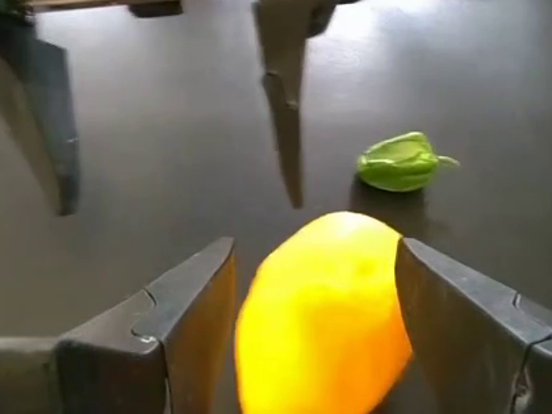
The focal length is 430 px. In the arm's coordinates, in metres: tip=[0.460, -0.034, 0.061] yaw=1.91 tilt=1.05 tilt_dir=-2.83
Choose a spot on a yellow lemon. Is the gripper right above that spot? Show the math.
Yellow lemon: at (322, 348)
Going straight down, the gripper lands at: (314, 282)
Error right in the image ≈ 0.002 m
Error up in the image ≈ -0.016 m
Image right, in the arm's axes = (cos(yaw), sin(yaw)) = (cos(1.91), sin(1.91)) = (-0.333, 0.943)
Image up, in the arm's axes = (-sin(yaw), cos(yaw)) = (-0.943, -0.333)
Move = error right * image right + error up * image up = 0.002 * (-0.333, 0.943) + (-0.016) * (-0.943, -0.333) = (0.014, 0.007) m
Target = tip + move = (0.460, -0.034) + (0.014, 0.007) = (0.474, -0.027) m
Distance to move = sqrt(0.014^2 + 0.007^2) = 0.016 m
Lined up (within 0.02 m)? 0.016 < 0.02, so yes
